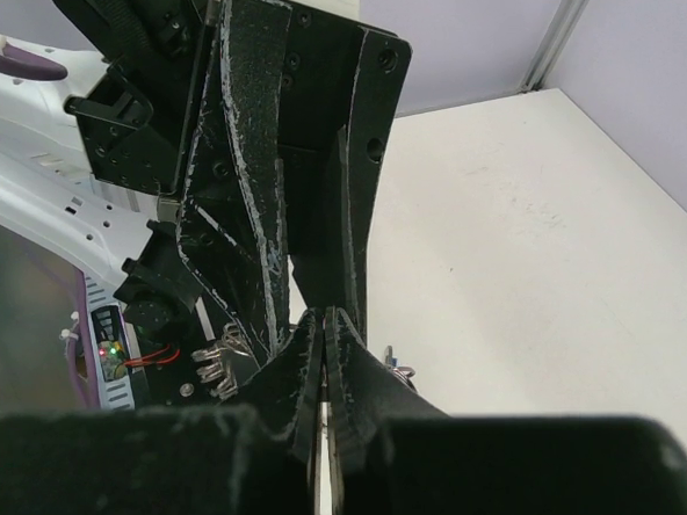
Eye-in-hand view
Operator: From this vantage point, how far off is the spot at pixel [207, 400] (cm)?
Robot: 51.2 cm
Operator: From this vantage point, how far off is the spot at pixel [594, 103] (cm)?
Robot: 89.0 cm
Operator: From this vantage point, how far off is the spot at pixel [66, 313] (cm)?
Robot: 54.9 cm
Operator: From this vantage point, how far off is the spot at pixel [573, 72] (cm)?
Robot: 90.8 cm
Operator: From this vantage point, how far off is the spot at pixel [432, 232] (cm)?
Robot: 69.4 cm
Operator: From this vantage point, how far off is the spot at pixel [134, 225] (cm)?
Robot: 44.4 cm
